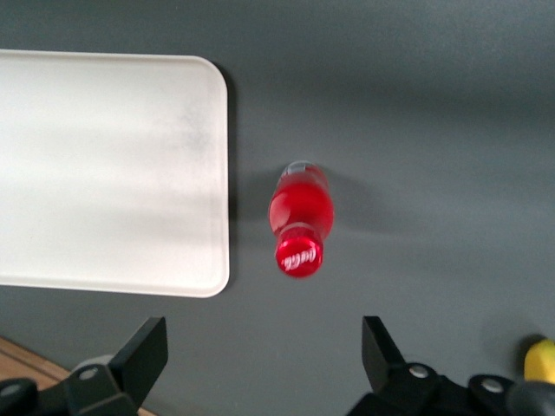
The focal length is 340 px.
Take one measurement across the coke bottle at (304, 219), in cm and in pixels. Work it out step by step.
True size: about 4.9 cm
Opposite edges: (269, 219), (333, 219)
Size in the image = 333 - 269 = 64 px
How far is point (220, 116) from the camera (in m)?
0.345
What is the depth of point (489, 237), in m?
0.374
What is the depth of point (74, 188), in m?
0.378
